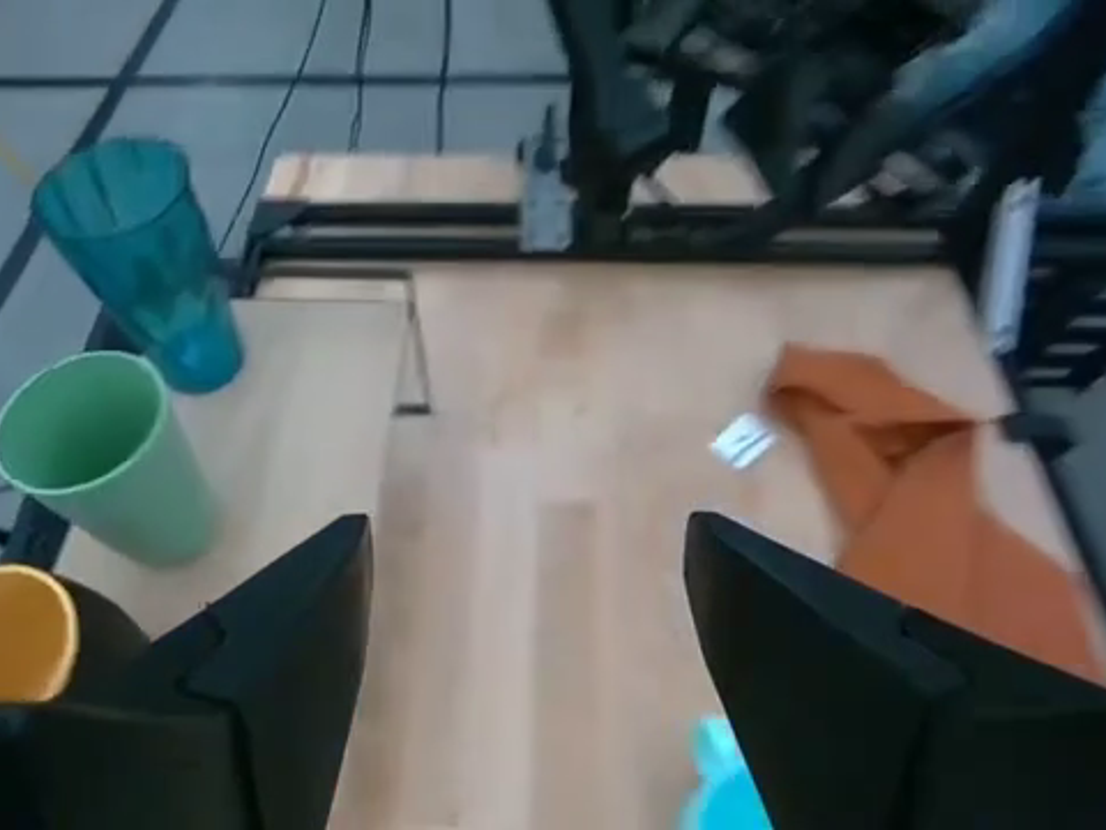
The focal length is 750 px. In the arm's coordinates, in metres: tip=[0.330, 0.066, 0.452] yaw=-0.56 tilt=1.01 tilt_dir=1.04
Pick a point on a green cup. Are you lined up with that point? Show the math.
Green cup: pixel (93, 450)
Where the gripper would land if lowered vertically: below the picture
Gap right in the picture ~ -0.228 m
Gap up in the picture ~ 0.186 m
Picture right, in the arm's axes = (cos(yaw), sin(yaw)) = (cos(-0.56), sin(-0.56)) = (0.847, -0.531)
Picture up, in the arm's axes = (-sin(yaw), cos(yaw)) = (0.531, 0.847)
Move = gap right * picture right + gap up * picture up = -0.228 * (0.847, -0.531) + 0.186 * (0.531, 0.847) = (-0.094, 0.279) m
Goal = tip + move = (0.330, 0.066) + (-0.094, 0.279) = (0.236, 0.345) m
Length of the move = sqrt((-0.094)**2 + 0.279**2) = 0.294 m
Lined up (within 0.02 m)? 0.294 >= 0.02, so no
